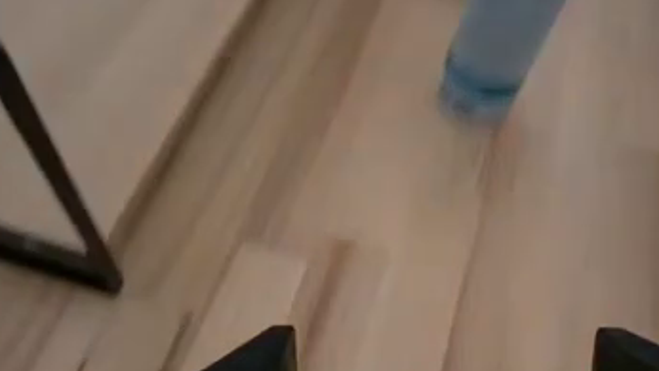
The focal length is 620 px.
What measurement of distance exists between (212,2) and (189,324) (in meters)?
0.206

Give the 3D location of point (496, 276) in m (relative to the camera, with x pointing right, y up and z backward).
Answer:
(0.104, -0.057, -0.374)

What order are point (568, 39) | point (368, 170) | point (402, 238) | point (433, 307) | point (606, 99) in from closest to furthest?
point (433, 307) → point (402, 238) → point (368, 170) → point (606, 99) → point (568, 39)

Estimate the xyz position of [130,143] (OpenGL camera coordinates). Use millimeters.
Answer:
(-106, 21, -350)

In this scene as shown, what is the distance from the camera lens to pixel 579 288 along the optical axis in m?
0.374

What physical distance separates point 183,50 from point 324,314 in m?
0.180

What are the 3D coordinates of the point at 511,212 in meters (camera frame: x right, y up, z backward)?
(0.121, -0.018, -0.402)

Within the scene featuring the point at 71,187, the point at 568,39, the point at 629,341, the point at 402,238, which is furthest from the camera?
the point at 568,39

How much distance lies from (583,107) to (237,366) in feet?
1.446

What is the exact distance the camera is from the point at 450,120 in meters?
0.443

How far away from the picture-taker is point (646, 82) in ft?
1.595

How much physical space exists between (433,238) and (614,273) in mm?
123

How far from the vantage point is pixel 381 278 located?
0.366 m

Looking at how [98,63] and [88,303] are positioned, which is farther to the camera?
[98,63]

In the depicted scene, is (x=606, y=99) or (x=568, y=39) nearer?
(x=606, y=99)

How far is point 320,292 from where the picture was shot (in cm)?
35.9

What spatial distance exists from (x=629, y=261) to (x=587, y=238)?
0.104 ft

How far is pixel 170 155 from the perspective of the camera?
1.324 feet

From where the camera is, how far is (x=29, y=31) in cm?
38.8

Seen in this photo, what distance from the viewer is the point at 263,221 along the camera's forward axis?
38.2 centimetres

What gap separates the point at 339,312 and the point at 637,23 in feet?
1.251

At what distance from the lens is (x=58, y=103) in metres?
0.360

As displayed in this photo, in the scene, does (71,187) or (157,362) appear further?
(157,362)
